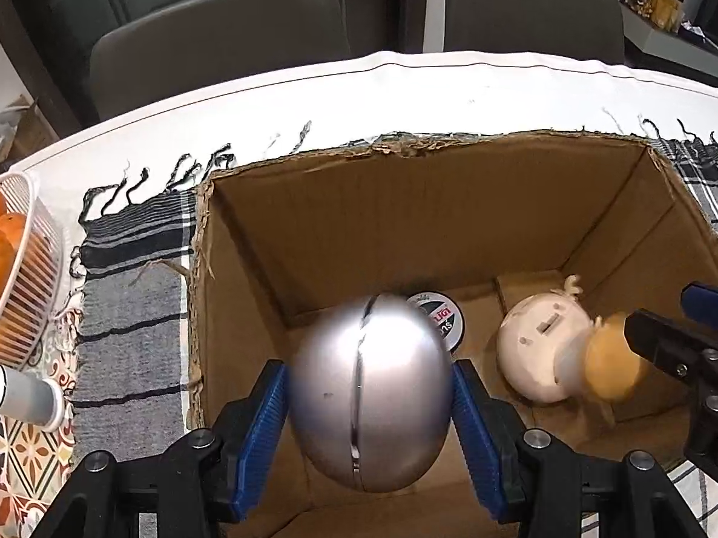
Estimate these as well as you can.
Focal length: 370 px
If motion from the silver egg-shaped shell's position to the cream figurine's position continued one more equal step, would it end up to the left or right of the cream figurine?
=> right
With left and right reversed by mistake, which of the cream figurine or the silver egg-shaped shell would be picked as 'the one on the left'?
=> the cream figurine
